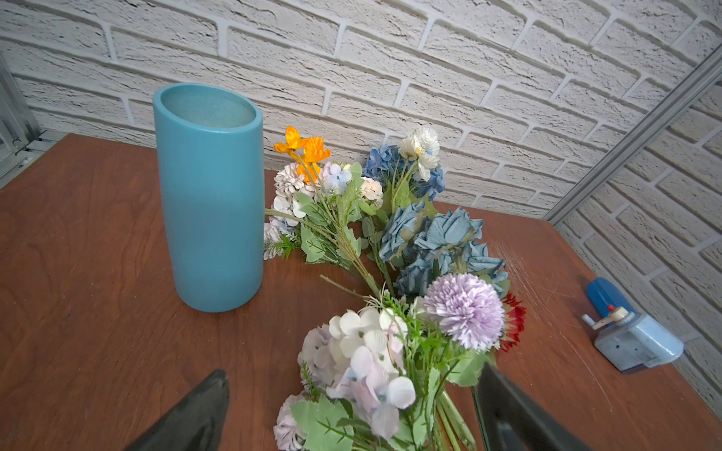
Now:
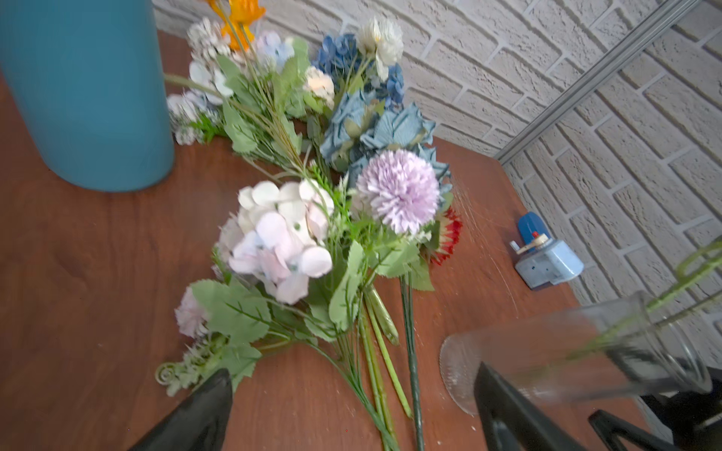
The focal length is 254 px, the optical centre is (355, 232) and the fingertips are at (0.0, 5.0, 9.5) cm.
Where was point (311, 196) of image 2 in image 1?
[389, 324]
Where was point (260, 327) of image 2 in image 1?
[345, 443]
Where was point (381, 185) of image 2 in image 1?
[448, 310]
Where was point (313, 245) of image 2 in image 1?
[396, 373]
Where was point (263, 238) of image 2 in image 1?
[355, 372]
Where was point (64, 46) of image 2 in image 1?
[214, 231]
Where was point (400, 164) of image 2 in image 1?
[464, 292]
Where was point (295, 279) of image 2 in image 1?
[385, 409]
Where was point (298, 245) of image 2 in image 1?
[383, 375]
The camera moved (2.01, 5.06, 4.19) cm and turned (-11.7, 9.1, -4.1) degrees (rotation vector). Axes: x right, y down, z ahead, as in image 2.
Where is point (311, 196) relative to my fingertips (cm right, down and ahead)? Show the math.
Match in image 1: (389, 324)
Lens distortion: small, but non-square pixels can throw off triangulation
Depth ~ 17.4 cm
Right of the camera ~ -3.0 cm
Down from the camera ~ -2.3 cm
From the fingertips = (right, down, depth) - fingertips = (-3.0, -2.3, 17.4) - (0.0, 5.0, 9.5) = (-3.0, -7.3, 7.9) cm
Between the fingers? no
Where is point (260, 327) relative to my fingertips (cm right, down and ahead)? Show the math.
Match in image 1: (345, 443)
Lens distortion: small, but non-square pixels can throw off triangulation
Depth ~ 20.7 cm
Right of the camera ~ -7.7 cm
Down from the camera ~ 7.3 cm
From the fingertips = (right, down, depth) - fingertips = (-7.7, 7.3, 20.7) - (0.0, 5.0, 9.5) = (-7.7, 2.3, 11.2) cm
Between the fingers? no
